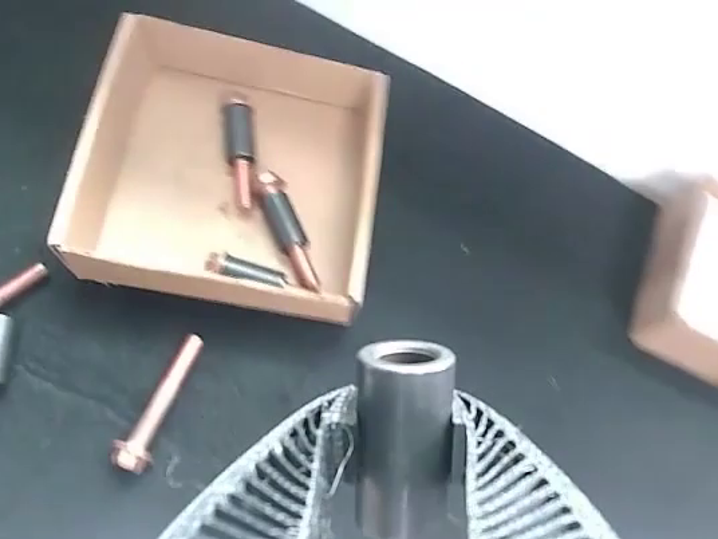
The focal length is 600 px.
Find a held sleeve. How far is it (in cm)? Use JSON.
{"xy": [406, 469], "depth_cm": 12.6}
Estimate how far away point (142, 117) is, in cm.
36.7
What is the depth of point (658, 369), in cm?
41.0
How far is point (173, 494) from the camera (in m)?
0.314
